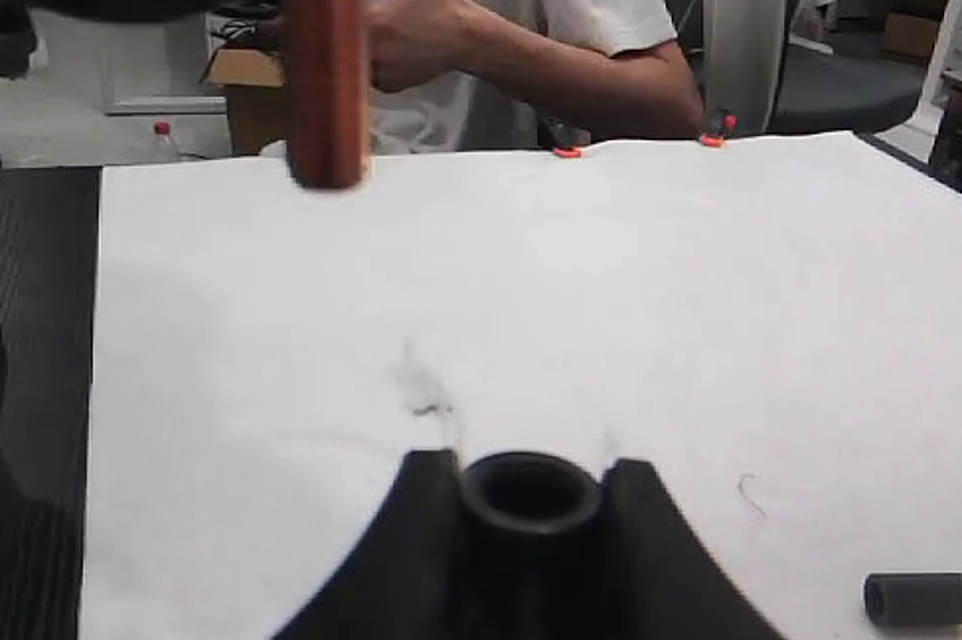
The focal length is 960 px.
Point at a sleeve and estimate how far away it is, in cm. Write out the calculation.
Pixel: (917, 597)
Edge pixels: (920, 573), (920, 629)
Apparent size = 629 - 573 = 56 px
Actual size ~ 1.8 cm
Depth = focal length * actual size / apparent size = 960 * 1.8 / 56 = 30.9 cm
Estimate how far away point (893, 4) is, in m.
3.186
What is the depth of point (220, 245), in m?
0.562
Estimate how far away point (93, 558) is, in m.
0.342
